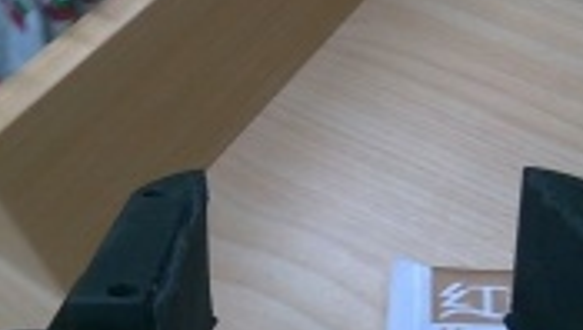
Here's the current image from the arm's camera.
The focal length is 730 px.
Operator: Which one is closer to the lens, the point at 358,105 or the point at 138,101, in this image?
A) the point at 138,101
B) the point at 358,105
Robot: A
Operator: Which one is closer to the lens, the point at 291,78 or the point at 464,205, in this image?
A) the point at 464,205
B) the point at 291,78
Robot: A
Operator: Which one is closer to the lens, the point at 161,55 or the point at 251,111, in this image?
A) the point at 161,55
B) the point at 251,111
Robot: A
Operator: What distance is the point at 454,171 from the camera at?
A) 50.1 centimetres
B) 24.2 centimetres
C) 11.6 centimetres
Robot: B
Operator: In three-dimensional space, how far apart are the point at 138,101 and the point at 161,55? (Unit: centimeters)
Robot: 1.5 centimetres
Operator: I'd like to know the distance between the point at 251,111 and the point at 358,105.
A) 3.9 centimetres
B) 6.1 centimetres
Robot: A
